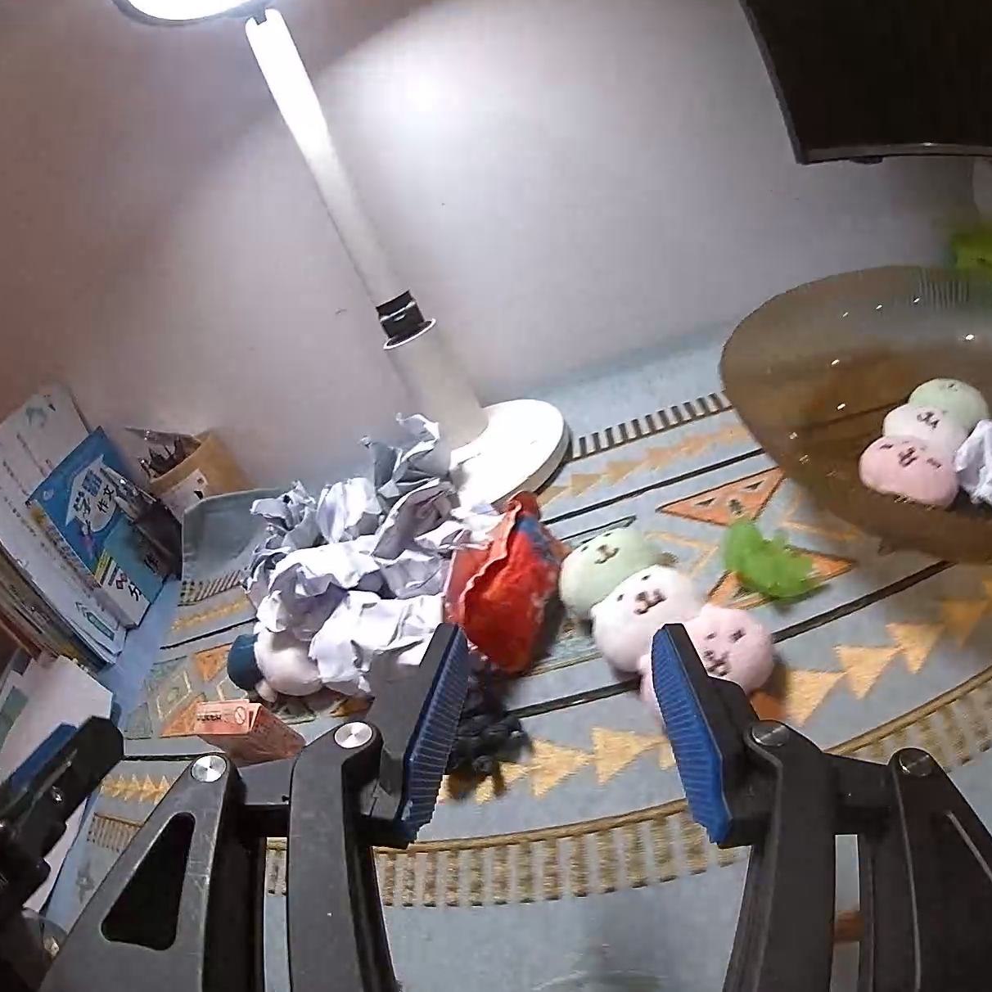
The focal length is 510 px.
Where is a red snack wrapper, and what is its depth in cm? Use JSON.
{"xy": [510, 583], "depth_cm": 22.7}
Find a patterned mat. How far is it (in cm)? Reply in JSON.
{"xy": [919, 665], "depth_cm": 15.6}
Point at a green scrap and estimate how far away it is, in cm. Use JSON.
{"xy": [768, 563], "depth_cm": 21.1}
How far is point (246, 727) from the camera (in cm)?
20.3
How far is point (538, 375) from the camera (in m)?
0.45
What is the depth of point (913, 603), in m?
0.18
